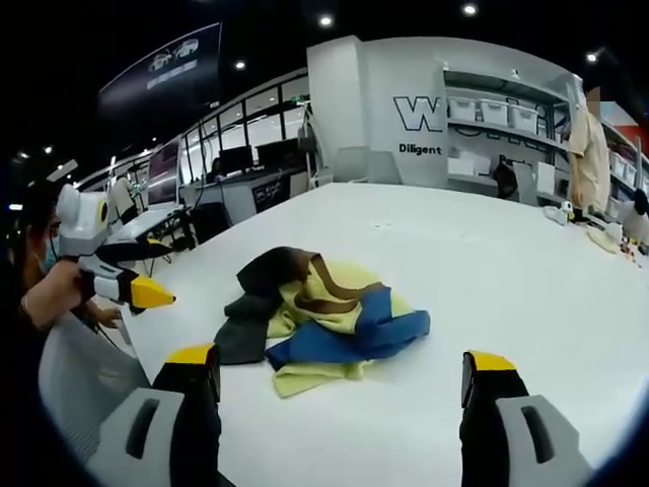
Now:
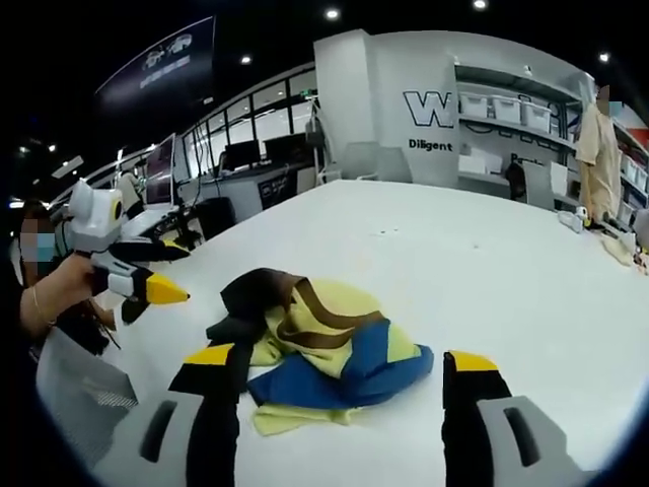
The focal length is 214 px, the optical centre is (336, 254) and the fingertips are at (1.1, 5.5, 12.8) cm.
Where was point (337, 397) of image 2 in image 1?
[351, 348]
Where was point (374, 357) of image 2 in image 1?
[380, 314]
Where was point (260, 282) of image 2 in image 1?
[279, 259]
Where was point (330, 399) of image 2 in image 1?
[345, 352]
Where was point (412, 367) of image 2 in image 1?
[412, 324]
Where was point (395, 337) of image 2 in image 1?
[397, 300]
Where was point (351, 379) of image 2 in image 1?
[363, 333]
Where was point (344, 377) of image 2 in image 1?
[357, 332]
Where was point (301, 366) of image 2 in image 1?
[316, 330]
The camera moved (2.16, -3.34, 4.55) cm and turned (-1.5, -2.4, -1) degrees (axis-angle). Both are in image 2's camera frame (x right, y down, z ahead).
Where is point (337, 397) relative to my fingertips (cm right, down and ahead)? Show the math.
In image 1: (351, 348)
Lens distortion: too large to triangulate
Estimated depth ≈ 16.4 cm
Right of the camera ≈ 0.0 cm
Down from the camera ≈ 13.0 cm
From the fingertips = (right, down, depth) − fingertips = (0.0, 13.0, 16.4) − (1.1, 5.5, 12.8) = (-1.1, 7.5, 3.6) cm
Between the fingers? no
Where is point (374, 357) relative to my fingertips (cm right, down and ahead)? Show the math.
In image 1: (380, 314)
Lens distortion: too large to triangulate
Estimated depth ≈ 16.4 cm
Right of the camera ≈ 3.1 cm
Down from the camera ≈ 8.7 cm
From the fingertips = (right, down, depth) − fingertips = (3.1, 8.7, 16.4) − (1.1, 5.5, 12.8) = (2.0, 3.2, 3.6) cm
Between the fingers? no
